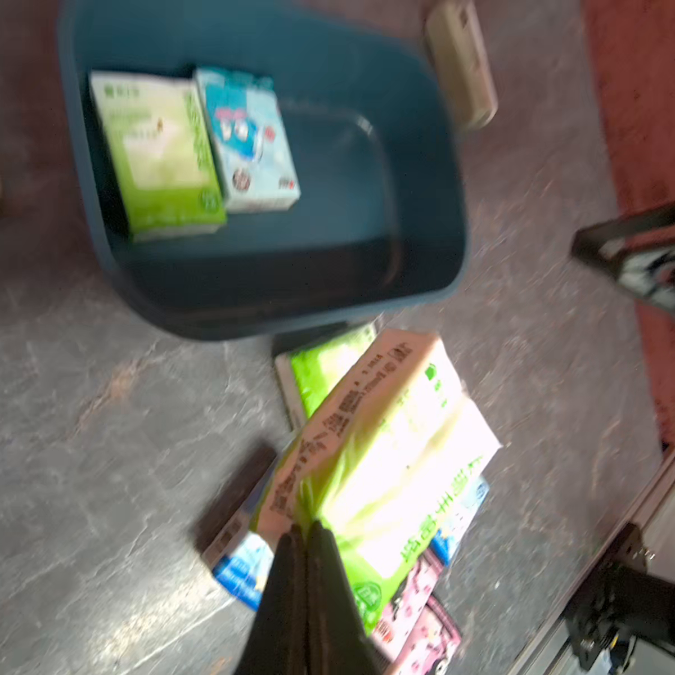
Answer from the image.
For the dark teal storage box at [364, 251] to reach the green packet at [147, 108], which depth direction relative to the camera is needed: farther or closer? Answer in JSON.
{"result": "closer"}
In image coordinates, is the green packet located right or left of the dark teal storage box at [364, 251]? Answer in JSON.
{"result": "left"}
With the gripper camera view in mind, would the green packet be narrower than 3.5 cm? Answer in JSON.
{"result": false}
